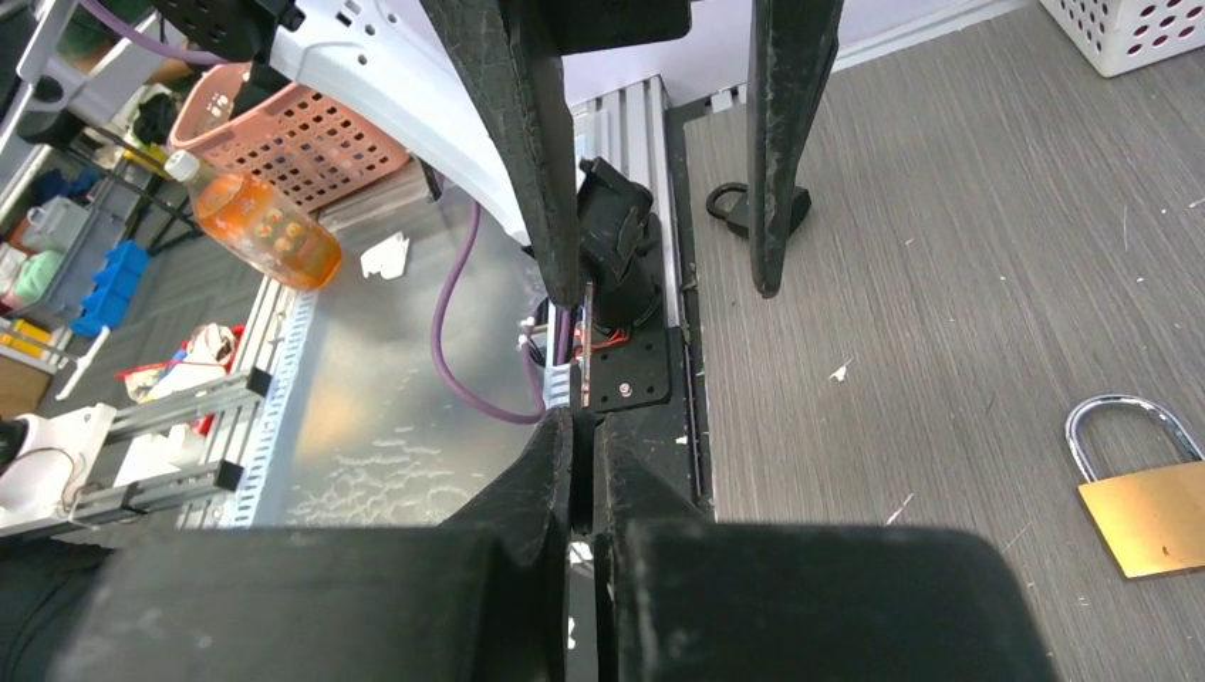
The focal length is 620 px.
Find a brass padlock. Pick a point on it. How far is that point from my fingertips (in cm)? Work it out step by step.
Where the fingertips would meet: at (582, 423), depth ~ 14.9 cm
Brass padlock: at (1144, 505), depth ~ 32.0 cm
Forward = object depth - fingertip depth = 32.0 - 14.9 = 17.1 cm
Right of the fingertips ~ 29.3 cm
Down from the fingertips ~ 6.4 cm
Total distance = sqrt(forward**2 + right**2 + down**2) = sqrt(17.1**2 + 29.3**2 + 6.4**2) = 34.5 cm
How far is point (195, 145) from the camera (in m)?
0.74
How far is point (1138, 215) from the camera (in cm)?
40.6
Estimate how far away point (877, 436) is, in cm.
40.9
